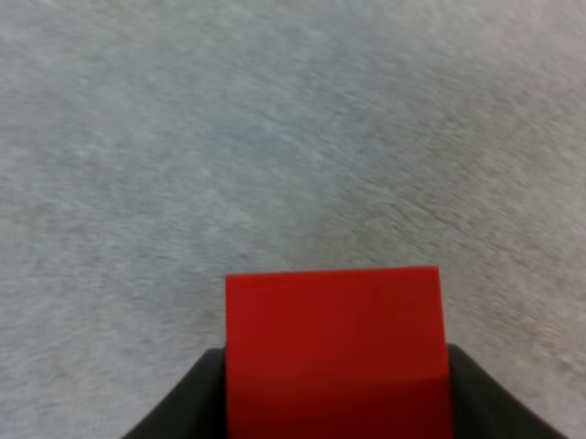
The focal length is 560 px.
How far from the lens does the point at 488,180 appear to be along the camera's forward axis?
0.922 ft

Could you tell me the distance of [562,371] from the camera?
0.264 m

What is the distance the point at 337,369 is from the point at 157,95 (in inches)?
8.64

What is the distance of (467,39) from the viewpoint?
29.6 centimetres

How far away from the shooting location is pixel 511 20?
30.0 centimetres

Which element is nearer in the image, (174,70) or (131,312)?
(131,312)

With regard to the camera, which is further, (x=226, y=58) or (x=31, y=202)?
(x=226, y=58)

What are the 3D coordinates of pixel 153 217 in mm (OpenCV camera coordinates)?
(-70, -5, 266)

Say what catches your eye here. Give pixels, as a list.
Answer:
- red cube (334, 352)

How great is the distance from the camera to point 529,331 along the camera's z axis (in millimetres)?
267

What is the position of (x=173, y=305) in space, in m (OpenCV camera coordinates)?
(-0.058, 0.036, 0.258)

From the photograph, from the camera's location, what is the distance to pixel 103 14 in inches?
11.28

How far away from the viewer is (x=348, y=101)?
285mm

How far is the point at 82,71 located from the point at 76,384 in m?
0.151

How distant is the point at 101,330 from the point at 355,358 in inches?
7.44

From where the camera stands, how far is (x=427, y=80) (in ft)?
0.953

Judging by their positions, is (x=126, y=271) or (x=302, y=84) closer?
(x=126, y=271)

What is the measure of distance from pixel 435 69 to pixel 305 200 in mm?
99
